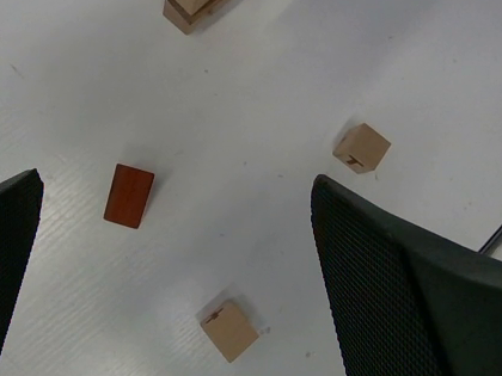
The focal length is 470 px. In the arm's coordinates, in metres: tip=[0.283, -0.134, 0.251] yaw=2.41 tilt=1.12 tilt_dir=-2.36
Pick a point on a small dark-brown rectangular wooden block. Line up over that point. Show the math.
Small dark-brown rectangular wooden block: pixel (130, 185)
Going straight down, the gripper lands at: (152, 216)
Offset right in the picture ≈ -0.018 m
Offset up in the picture ≈ 0.022 m
Picture right, in the arm's axes = (cos(yaw), sin(yaw)) = (cos(2.41), sin(2.41)) = (-0.744, 0.668)
Picture up, in the arm's axes = (-sin(yaw), cos(yaw)) = (-0.668, -0.744)
Move = offset right × picture right + offset up × picture up = -0.018 × (-0.744, 0.668) + 0.022 × (-0.668, -0.744) = (-0.001, -0.028) m
New position = tip + move = (0.283, -0.134) + (-0.001, -0.028) = (0.282, -0.162) m
Distance to move = √((-0.001)² + (-0.028)²) = 0.028 m
Already lined up (within 0.02 m)? 0.028 ≥ 0.02, so no
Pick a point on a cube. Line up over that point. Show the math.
Cube: pixel (362, 147)
Going straight down, the gripper lands at: (152, 216)
Offset right in the picture ≈ 0.173 m
Offset up in the picture ≈ 0.059 m
Picture right, in the arm's axes = (cos(yaw), sin(yaw)) = (cos(2.41), sin(2.41)) = (-0.744, 0.668)
Picture up, in the arm's axes = (-sin(yaw), cos(yaw)) = (-0.668, -0.744)
Move = offset right × picture right + offset up × picture up = 0.173 × (-0.744, 0.668) + 0.059 × (-0.668, -0.744) = (-0.168, 0.072) m
New position = tip + move = (0.283, -0.134) + (-0.168, 0.072) = (0.115, -0.062) m
Distance to move = √((-0.168)² + 0.072²) = 0.183 m
Already lined up (within 0.02 m)? 0.183 ≥ 0.02, so no
